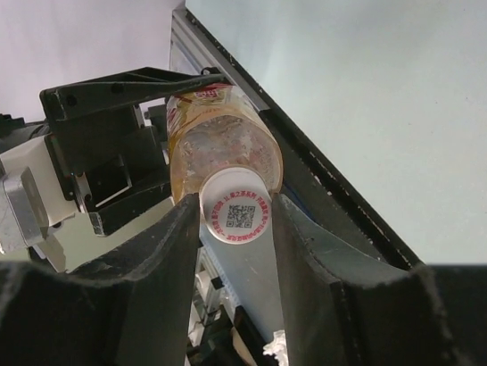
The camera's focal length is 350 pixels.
**Question:** Is the white cap at <235, 198> thinner than 0.56 in in width? Format: JSON
**Answer:** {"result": false}

**Question:** What is the camera-frame offset (left/right, up/down, forward/back) of the bottle at <226, 157> relative to the white cap at <235, 198>? Give it in inches. Use signs: + is right and down and forward. Format: JSON
**Answer:** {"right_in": -0.2, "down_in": -0.6, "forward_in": 1.4}

